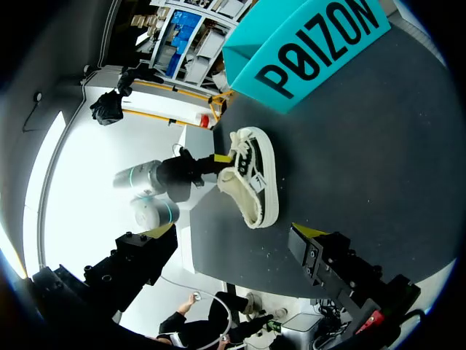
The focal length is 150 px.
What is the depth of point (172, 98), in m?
2.034
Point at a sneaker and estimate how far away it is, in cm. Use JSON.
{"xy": [250, 181], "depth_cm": 32.1}
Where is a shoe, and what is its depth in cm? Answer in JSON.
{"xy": [255, 302], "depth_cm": 114.9}
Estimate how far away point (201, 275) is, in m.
1.454
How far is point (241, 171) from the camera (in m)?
0.320
